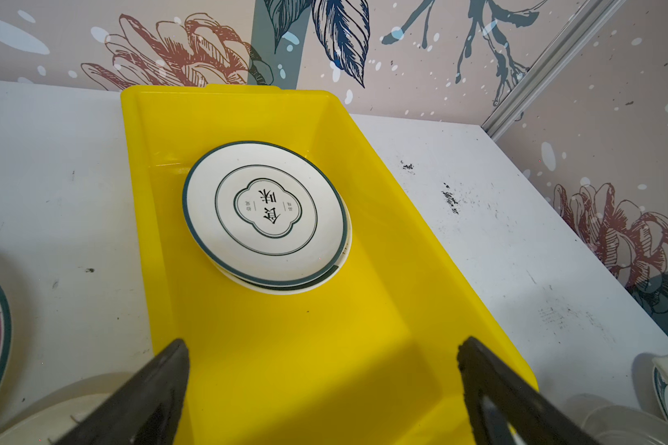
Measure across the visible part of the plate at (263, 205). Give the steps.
Real span: about 17.6 cm
Edges: (184, 189), (345, 242)
Span in pixels = sqrt((345 - 184)^2 + (242 - 189)^2) = 169 px
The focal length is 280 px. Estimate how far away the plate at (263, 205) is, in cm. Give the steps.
Depth = focal length * real span / span in pixels = 280 * 17.6 / 169 = 29.2 cm
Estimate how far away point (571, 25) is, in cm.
57.8
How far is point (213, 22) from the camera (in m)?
0.388
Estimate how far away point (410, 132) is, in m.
0.587
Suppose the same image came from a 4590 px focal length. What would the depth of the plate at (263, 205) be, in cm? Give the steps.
Depth = focal length * real span / span in pixels = 4590 * 17.6 / 169 = 478.0 cm
